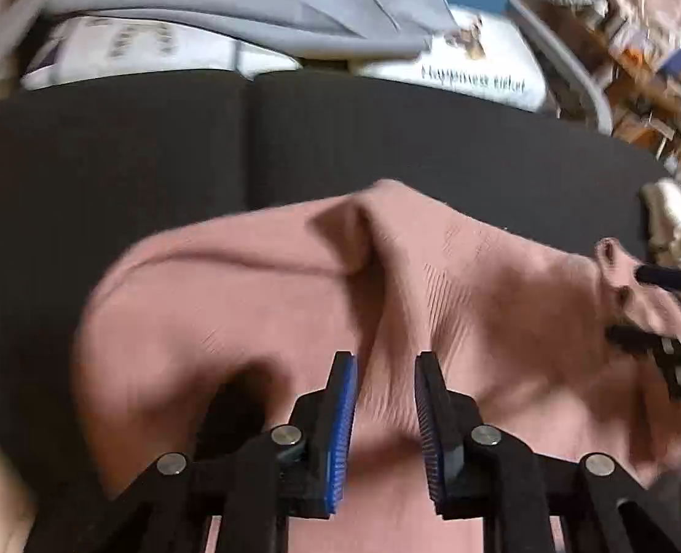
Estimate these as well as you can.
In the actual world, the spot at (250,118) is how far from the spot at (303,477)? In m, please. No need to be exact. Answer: 0.33
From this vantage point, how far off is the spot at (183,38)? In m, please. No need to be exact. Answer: 0.49
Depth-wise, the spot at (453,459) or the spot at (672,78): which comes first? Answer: spot at (453,459)
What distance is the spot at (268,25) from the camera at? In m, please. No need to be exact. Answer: 0.53
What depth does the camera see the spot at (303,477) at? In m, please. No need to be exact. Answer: 0.07
